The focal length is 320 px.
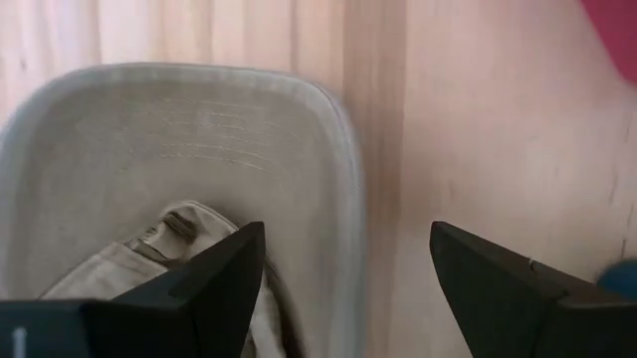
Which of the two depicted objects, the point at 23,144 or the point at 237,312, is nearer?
the point at 237,312

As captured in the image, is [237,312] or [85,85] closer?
[237,312]

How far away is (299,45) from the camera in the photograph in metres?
0.146

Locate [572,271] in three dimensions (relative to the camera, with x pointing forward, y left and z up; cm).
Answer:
(15.1, -11.9, -4.3)

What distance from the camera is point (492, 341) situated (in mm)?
76

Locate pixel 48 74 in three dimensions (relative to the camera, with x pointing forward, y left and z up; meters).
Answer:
(0.157, 0.134, 0.053)

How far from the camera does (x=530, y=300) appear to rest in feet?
0.207

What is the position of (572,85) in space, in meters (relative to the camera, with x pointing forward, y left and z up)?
(0.140, -0.110, 0.043)

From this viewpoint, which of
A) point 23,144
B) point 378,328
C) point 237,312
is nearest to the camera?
point 237,312

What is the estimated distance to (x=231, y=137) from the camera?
154 millimetres

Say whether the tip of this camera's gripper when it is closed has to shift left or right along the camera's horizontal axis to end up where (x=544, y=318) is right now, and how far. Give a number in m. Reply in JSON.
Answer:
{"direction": "right", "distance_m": 0.032}

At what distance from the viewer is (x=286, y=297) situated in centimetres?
15.5

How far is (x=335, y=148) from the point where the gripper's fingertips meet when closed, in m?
0.048

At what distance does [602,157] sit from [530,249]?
5.1 cm

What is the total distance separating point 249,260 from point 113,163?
102 mm

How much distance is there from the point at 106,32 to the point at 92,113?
4.3 centimetres

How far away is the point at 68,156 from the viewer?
0.139 meters

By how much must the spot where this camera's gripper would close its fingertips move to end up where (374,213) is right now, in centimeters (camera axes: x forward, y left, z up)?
(4.5, -1.5, 0.4)

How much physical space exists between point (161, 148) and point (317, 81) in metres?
0.080

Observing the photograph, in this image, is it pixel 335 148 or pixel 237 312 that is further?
pixel 335 148

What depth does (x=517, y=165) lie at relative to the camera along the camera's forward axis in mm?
146

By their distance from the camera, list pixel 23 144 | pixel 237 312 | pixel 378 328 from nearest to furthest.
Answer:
pixel 237 312 → pixel 23 144 → pixel 378 328

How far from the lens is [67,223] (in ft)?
0.462

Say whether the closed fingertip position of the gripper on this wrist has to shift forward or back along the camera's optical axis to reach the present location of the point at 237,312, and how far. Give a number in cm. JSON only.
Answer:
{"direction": "back", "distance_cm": 2.8}

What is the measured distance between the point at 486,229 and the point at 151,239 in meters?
0.153

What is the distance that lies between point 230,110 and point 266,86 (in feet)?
0.068

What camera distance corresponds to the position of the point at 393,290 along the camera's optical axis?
0.159m
